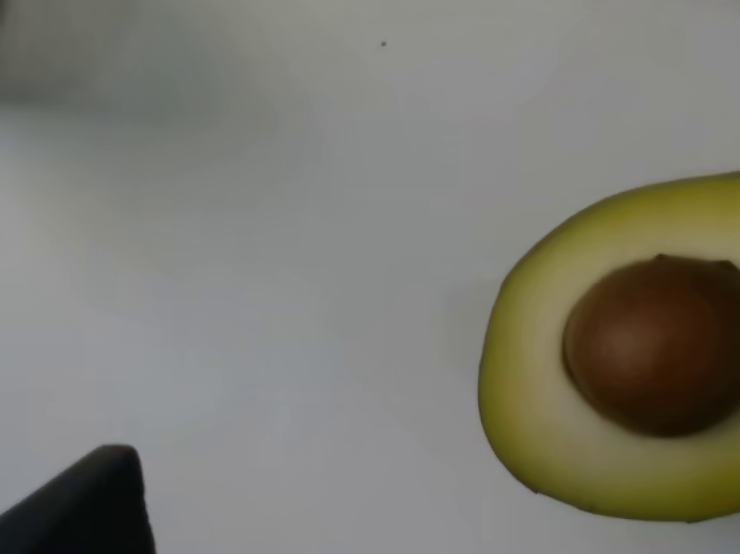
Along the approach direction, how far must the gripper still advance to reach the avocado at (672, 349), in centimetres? Close to 2.9cm.
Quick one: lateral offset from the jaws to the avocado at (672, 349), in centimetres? 3.9cm right, approximately.
